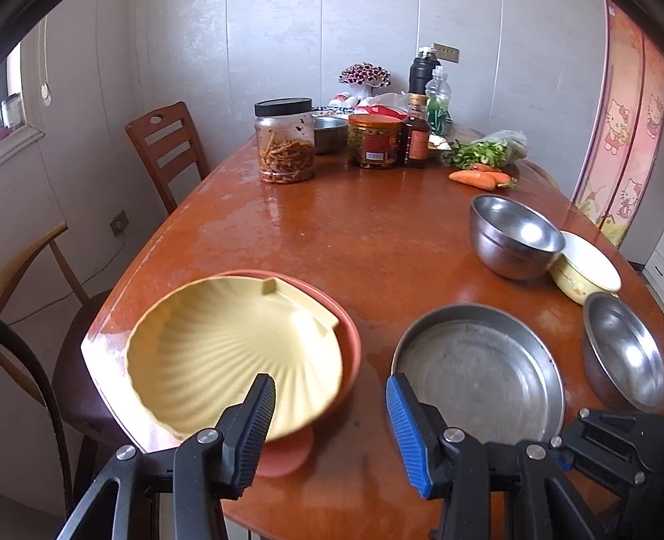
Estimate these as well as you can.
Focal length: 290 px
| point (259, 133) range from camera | 16.4 inches |
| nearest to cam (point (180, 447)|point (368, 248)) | point (180, 447) |
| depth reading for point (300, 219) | 14.4 inches |
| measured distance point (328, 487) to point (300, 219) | 12.0 inches |
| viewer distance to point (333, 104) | 35.1 inches |
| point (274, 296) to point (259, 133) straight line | 12.4 inches |
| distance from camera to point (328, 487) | 5.2 inches |
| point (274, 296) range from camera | 9.1 inches |
